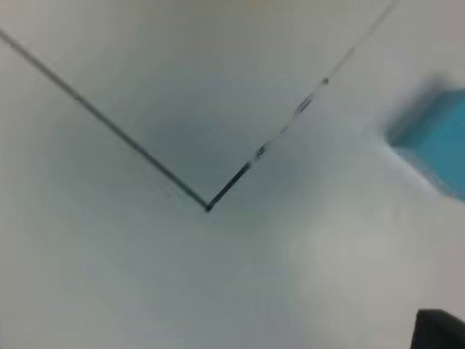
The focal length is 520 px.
- hand move to the blue block: right by 0.109 metres / up by 0.003 metres / forward by 0.136 metres
